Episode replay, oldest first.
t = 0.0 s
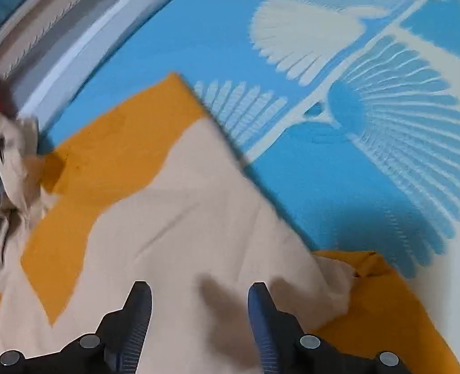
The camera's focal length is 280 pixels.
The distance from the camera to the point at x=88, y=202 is 9 in.
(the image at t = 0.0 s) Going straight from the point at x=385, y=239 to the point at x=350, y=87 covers 5 in.
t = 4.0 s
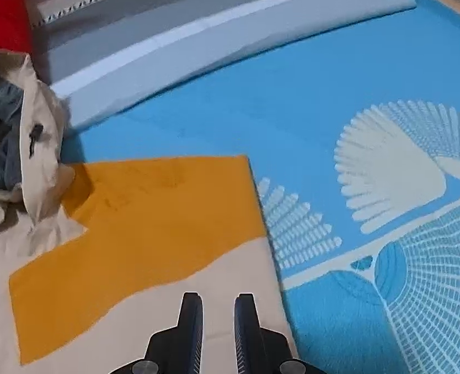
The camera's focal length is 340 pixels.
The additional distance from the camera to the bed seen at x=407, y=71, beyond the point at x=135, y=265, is 7 in.
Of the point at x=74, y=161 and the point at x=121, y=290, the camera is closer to the point at x=121, y=290.
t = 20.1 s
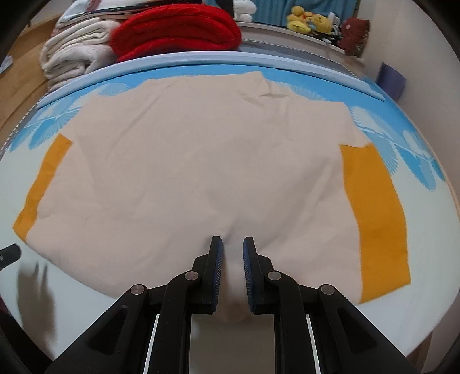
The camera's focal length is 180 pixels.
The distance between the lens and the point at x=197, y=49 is 21 in.
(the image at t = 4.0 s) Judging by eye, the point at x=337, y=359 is 9 in from the camera.
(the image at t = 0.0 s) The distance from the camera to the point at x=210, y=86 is 11 in.
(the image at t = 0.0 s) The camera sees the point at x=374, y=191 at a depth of 7 in.
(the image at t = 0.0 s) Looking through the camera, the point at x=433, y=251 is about 6 in away.
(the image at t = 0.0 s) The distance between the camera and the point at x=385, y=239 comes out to 6 in.
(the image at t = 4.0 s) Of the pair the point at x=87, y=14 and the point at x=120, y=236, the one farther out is the point at x=87, y=14.
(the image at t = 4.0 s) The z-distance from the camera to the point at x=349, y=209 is 12 in.
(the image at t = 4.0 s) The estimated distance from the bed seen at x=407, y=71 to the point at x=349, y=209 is 11 in.
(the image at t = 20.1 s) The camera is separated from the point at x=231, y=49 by 22 in.
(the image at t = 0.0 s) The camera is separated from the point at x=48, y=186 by 11 in.
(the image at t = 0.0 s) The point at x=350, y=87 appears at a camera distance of 9 in.
